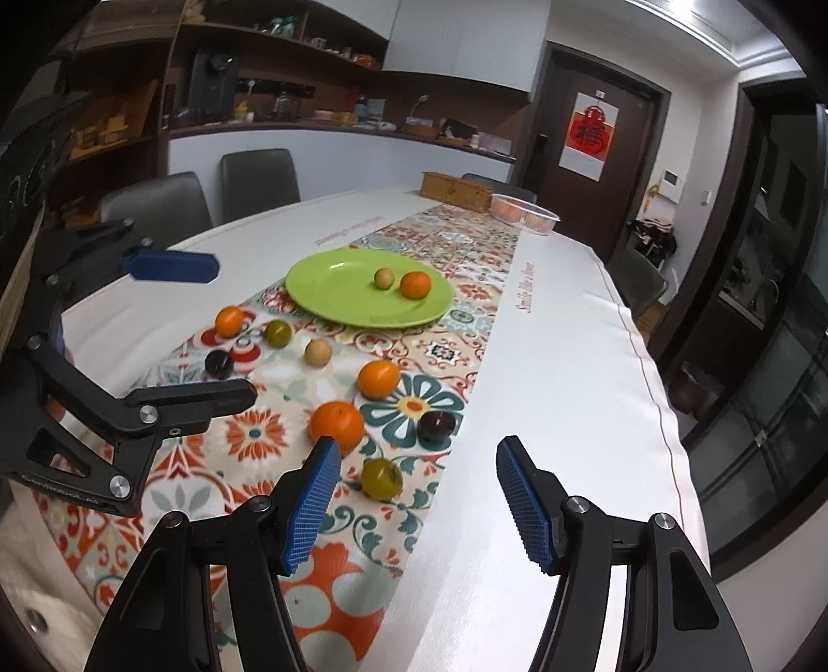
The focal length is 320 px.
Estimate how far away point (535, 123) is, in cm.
178.0
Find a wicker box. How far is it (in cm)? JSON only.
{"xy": [449, 189], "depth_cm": 105.4}
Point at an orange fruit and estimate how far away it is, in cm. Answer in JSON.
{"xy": [337, 421], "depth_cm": 21.1}
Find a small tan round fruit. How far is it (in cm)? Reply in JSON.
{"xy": [317, 353], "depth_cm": 28.0}
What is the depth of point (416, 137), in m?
1.808
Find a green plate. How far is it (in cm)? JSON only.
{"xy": [331, 283], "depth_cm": 41.6}
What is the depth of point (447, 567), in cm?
17.1
